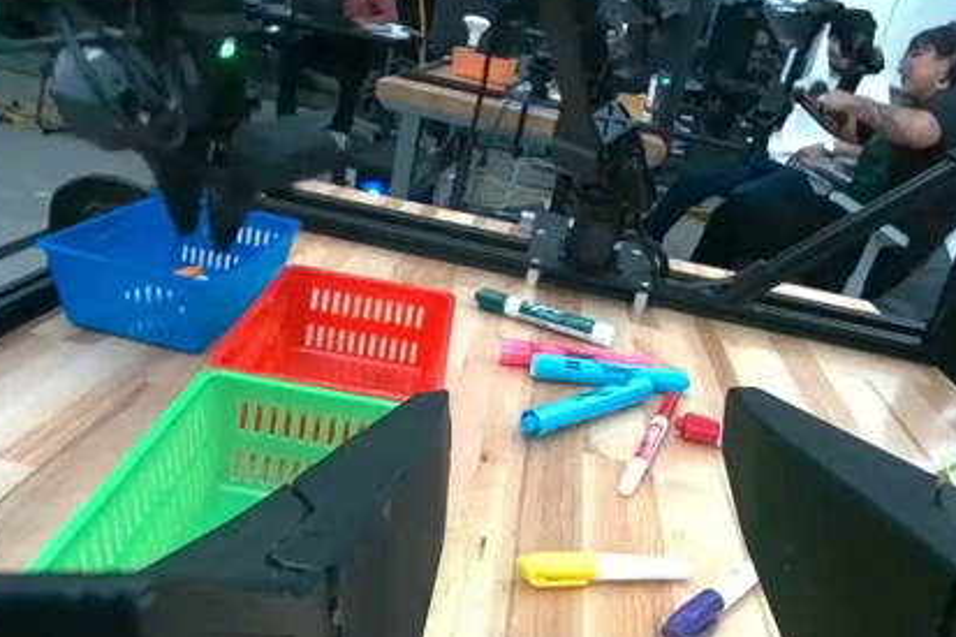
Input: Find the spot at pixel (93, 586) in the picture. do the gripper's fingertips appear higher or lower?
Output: Higher
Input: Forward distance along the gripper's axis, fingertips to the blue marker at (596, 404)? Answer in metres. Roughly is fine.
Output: 0.35 metres
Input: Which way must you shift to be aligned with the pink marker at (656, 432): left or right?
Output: Right
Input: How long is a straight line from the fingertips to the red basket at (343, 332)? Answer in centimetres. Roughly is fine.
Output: 42 centimetres
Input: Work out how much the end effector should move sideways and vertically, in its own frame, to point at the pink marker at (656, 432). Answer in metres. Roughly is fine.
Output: Right by 0.07 metres and down by 0.19 metres
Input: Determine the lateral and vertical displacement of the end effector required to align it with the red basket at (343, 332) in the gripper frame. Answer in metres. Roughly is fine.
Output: Left by 0.14 metres and down by 0.14 metres
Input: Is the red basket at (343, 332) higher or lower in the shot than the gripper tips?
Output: Higher
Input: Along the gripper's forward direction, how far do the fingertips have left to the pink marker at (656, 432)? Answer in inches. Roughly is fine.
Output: 13 inches
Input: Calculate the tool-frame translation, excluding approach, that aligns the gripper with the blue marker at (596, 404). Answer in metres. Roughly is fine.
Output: Right by 0.03 metres and down by 0.18 metres
